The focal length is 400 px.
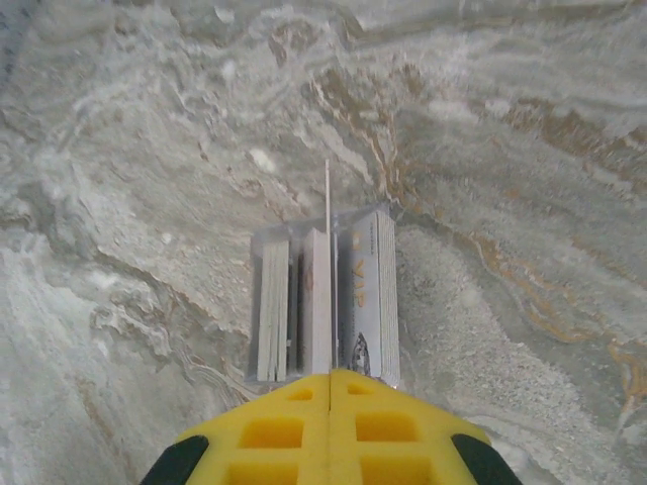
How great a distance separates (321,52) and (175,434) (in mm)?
341

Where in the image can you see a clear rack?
(259,248)

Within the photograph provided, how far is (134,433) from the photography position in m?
0.324

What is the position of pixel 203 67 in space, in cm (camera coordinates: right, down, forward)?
(-12.1, -17.6, 39.3)

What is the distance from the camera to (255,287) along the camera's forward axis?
0.860 feet

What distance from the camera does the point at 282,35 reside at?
1.195 feet

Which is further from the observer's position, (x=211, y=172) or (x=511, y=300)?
(x=211, y=172)

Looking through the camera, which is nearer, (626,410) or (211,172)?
(626,410)

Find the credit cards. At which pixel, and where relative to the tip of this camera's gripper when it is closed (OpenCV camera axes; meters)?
[302,303], offset (-0.015, 0.002, 0.150)

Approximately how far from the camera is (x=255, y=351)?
244 mm

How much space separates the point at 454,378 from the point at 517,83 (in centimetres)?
20.6

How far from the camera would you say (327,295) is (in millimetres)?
221

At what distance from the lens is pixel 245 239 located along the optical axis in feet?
1.074

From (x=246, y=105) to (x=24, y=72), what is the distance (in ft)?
1.217

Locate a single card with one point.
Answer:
(327, 202)

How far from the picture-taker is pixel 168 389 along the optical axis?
12.66 inches

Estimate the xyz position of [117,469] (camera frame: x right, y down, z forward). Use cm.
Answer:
(-17.1, 18.7, 32.2)

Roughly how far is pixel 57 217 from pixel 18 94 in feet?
0.710

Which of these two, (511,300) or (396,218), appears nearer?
(511,300)

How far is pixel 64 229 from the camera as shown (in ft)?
1.358
